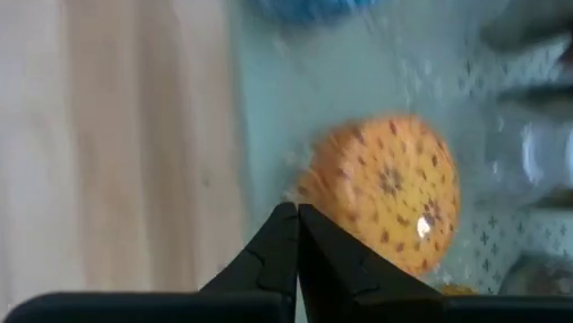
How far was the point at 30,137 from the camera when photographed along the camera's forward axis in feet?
0.785

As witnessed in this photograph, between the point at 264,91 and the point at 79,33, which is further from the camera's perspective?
the point at 79,33

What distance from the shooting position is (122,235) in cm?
26.6

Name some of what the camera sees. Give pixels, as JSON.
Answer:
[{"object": "orange holder", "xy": [386, 195]}]

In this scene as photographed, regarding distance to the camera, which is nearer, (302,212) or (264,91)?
(302,212)

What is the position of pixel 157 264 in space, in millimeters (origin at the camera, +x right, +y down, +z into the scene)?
(-99, 79, 277)

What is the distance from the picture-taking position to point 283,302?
0.120ft

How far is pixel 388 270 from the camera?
6.8 cm

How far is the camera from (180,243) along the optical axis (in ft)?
0.938

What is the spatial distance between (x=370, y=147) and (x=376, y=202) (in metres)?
0.019

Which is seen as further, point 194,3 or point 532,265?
point 194,3

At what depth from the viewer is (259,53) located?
15.0cm

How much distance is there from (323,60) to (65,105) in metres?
0.193

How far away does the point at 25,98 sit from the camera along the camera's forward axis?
23.8cm

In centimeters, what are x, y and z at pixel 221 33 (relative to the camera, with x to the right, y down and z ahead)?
(-5.5, -10.8, 30.5)

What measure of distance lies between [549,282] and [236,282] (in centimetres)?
21.2

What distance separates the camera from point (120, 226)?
0.870 ft

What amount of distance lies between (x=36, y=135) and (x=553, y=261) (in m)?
0.329
